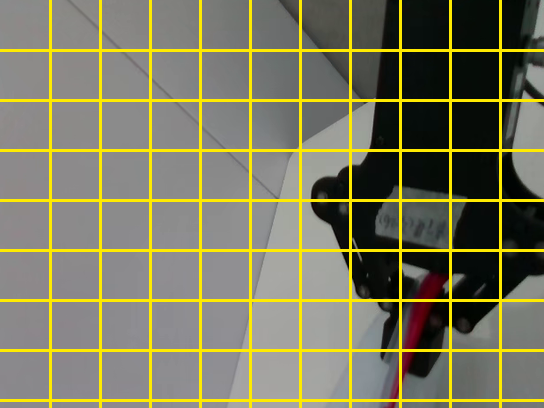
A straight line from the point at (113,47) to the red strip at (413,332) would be 353mm long.
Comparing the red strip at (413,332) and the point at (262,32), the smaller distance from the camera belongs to the red strip at (413,332).
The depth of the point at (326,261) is 392mm.
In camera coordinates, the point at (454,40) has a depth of 118mm.
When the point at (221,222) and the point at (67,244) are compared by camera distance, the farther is the point at (221,222).
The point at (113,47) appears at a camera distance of 409mm.
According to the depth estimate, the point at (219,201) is 463mm from the camera.
